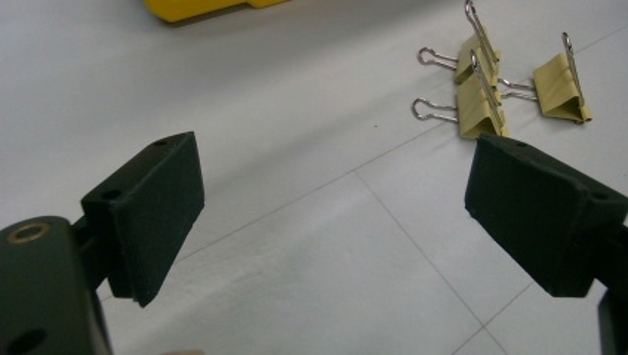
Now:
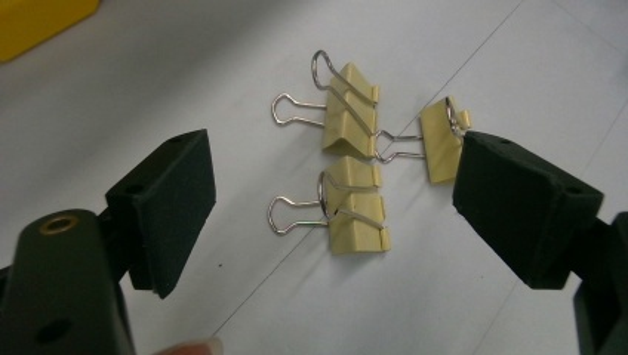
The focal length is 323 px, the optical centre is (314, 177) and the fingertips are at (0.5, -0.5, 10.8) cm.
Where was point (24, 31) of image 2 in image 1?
out of view
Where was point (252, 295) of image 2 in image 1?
[398, 147]
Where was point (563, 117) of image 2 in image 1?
out of view
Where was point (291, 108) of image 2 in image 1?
[431, 57]
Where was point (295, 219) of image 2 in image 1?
[432, 113]
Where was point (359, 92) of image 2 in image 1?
[488, 45]
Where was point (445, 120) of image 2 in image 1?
[558, 67]
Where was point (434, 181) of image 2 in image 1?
[546, 110]
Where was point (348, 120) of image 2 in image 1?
[481, 53]
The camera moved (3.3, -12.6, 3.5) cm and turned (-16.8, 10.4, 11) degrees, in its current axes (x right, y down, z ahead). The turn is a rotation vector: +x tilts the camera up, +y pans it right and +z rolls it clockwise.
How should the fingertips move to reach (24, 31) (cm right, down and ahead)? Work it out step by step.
In image 1: out of view, so can't triangulate
Estimated depth ≈ 14.9 cm
Right of the camera = (x − centre x) × depth / focal length = (24 − 314) × 14.9 / 323 = -13.4 cm
Down from the camera = (y − centre y) × depth / focal length = (31 − 177) × 14.9 / 323 = -6.7 cm
Offset = (right, down, depth) − fingertips = (-13.4, -6.7, 14.9) − (0.5, -0.5, 10.8) = (-13.9, -6.2, 4.1) cm
Is that point where the fingertips would close? no
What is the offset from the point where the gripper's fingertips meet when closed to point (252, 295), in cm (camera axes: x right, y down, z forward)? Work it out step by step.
In image 1: (398, 147)
Lens distortion: small
Corrected for the turn = (398, 147) rotated by (16.8, -10.4, -11) degrees = (325, 37)
Parallax in y = 37 − 295 = -258 px
Pixels from centre = 37 − 177 = -140 px
Depth = (focal length × move down − pixels from centre × move ahead) / parallax = (323 × (-12.6) − (-140) × 3.5) / (-258) = (-4069.8 − (-490)) / (-258) = -3579.8 / (-258) = 13.9 cm
Right of the camera = (x − centre x) × depth / focal length = (252 − 314) × 13.9 / 323 = -2.7 cm
Down from the camera = (y − centre y) × depth / focal length = (295 − 177) × 13.9 / 323 = 5.1 cm
Offset = (right, down, depth) − fingertips = (-2.7, 5.1, 13.9) − (0.5, -0.5, 10.8) = (-3.2, 5.6, 3.1) cm
Is that point where the fingertips would close? no
